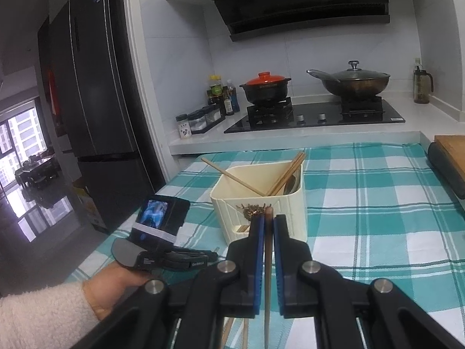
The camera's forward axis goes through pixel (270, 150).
(1) Relative to the camera, where is the wok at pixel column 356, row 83? Axes are x right, y down, z forward; units are centimeters.
Solution: (34.8, -29.1, 82.6)
